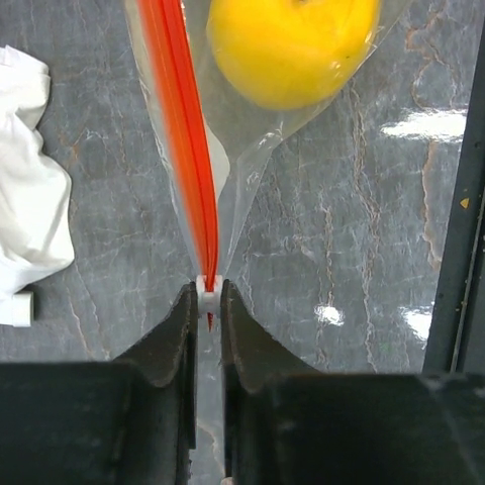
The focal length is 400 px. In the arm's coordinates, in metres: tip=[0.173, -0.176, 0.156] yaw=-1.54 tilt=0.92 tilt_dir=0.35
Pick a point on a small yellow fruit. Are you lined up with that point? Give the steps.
Small yellow fruit: pixel (287, 53)
Where the gripper would land if it went straight down: (211, 293)
Gap right in the image: about 0.019 m
Gap up in the image: about 0.105 m
Image right, in the arm's axes = (cos(yaw), sin(yaw)) = (cos(-1.54), sin(-1.54)) = (0.031, -1.000)
Image up, in the arm's axes = (-sin(yaw), cos(yaw)) = (1.000, 0.031)
Move = gap right * image right + gap up * image up = 0.019 * (0.031, -1.000) + 0.105 * (1.000, 0.031) = (0.106, -0.016) m
Target = tip + move = (0.173, -0.176) + (0.106, -0.016) = (0.279, -0.192) m
Distance to move = sqrt(0.106^2 + (-0.016)^2) = 0.107 m
Lined up (within 0.02 m)? 0.107 >= 0.02, so no
